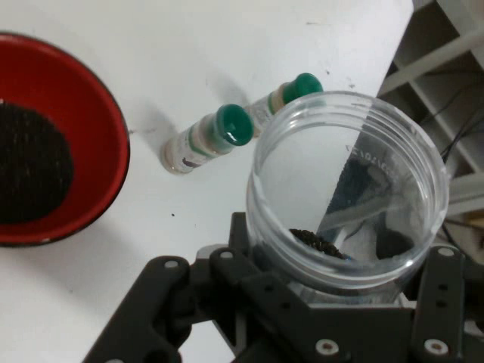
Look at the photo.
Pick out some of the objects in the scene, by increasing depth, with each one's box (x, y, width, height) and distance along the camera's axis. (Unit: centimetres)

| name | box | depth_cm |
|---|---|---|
| black granules | [0, 101, 73, 123] | 35.7 |
| red bowl | [0, 33, 129, 213] | 35.8 |
| spice bottle | [162, 104, 91, 70] | 37.4 |
| spice bottle | [246, 73, 77, 64] | 47.6 |

